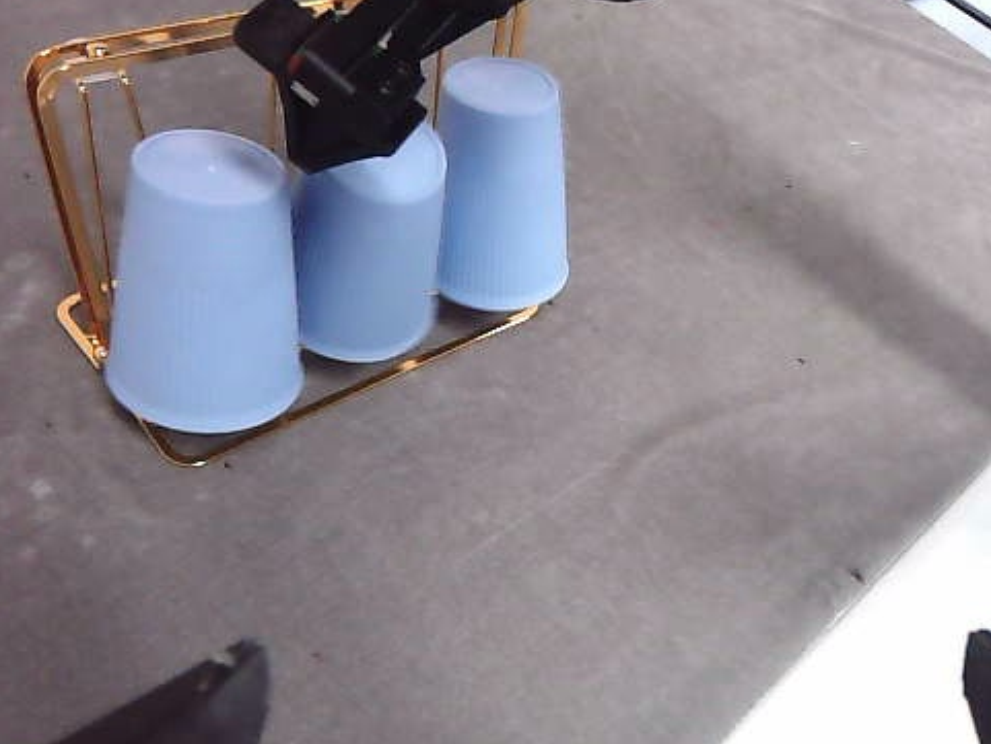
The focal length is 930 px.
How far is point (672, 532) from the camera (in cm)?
50.0
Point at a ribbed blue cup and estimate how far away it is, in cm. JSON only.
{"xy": [202, 339], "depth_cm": 38.4}
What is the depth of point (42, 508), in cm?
42.4
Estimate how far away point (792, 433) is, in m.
0.566
